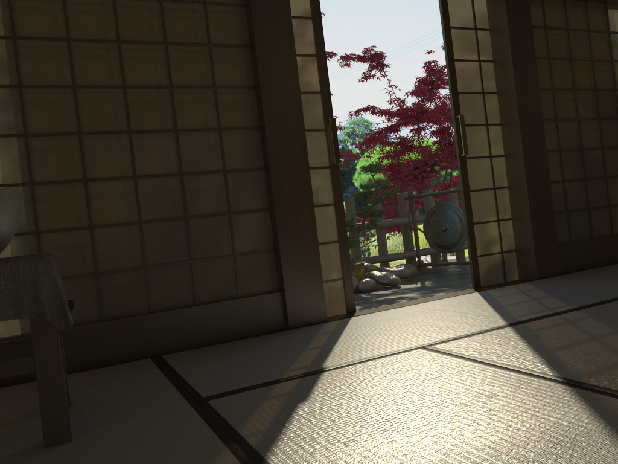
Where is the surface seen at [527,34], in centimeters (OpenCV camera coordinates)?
(168, -152, 412)

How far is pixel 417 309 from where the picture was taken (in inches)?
131

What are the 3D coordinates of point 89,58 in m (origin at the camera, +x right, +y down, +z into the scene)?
(-1.18, -0.93, 2.88)

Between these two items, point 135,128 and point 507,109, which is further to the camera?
point 507,109

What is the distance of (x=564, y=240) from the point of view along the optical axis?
4310 mm

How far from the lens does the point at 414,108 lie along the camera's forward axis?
7880mm

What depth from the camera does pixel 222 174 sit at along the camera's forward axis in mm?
3156

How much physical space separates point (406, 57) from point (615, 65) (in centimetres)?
639

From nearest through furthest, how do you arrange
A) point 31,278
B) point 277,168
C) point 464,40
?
1. point 31,278
2. point 277,168
3. point 464,40

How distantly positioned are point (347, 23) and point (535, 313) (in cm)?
901

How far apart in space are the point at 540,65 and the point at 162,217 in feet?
10.6

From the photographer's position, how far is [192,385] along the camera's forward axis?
2.17m

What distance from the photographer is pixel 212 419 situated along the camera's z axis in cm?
172

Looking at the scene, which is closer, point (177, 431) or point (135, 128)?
point (177, 431)

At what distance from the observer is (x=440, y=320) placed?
9.49 ft

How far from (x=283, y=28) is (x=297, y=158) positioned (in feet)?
2.62

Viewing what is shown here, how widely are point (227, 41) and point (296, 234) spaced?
1.23 metres

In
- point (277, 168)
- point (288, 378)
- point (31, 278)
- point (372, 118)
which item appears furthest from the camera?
point (372, 118)

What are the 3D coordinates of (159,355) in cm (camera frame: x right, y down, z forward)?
(-79, 66, 285)

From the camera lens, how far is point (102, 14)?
292 cm

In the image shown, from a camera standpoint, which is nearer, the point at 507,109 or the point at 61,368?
the point at 61,368

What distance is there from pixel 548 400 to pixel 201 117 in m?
2.36

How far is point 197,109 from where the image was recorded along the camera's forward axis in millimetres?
3114
